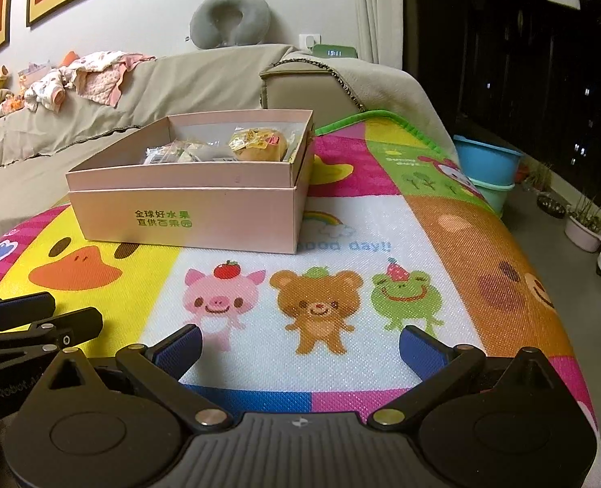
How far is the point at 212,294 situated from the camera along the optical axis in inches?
6.96

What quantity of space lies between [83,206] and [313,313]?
204mm

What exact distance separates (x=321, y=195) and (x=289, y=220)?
10.2 centimetres

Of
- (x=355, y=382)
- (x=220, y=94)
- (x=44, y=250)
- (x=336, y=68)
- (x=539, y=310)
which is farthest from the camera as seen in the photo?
(x=220, y=94)

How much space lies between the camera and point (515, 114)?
2070 millimetres

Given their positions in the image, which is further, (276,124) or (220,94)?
(220,94)

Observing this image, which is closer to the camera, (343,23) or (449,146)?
(449,146)

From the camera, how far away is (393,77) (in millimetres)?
393

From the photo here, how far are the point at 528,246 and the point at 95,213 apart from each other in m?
1.542

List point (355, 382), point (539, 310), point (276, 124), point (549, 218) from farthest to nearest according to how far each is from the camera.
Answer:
point (549, 218), point (276, 124), point (539, 310), point (355, 382)

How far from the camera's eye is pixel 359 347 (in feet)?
0.478

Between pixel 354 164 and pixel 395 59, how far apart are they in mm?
534

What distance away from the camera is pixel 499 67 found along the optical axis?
2144mm

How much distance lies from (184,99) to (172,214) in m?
0.944

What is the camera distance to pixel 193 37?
918mm

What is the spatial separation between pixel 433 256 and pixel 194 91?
1018 millimetres

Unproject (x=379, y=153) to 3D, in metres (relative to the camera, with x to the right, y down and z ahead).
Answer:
(0.111, -0.128, 0.403)

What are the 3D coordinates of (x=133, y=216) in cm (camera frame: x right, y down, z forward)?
(-12.6, -2.2, 20.3)

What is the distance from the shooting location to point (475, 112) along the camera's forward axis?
2646 mm

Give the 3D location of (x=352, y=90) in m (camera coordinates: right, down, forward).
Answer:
(0.077, -0.229, 0.403)

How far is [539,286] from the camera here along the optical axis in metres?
0.185

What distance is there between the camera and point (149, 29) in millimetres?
928

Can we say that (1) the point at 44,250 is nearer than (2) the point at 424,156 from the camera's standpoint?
Yes
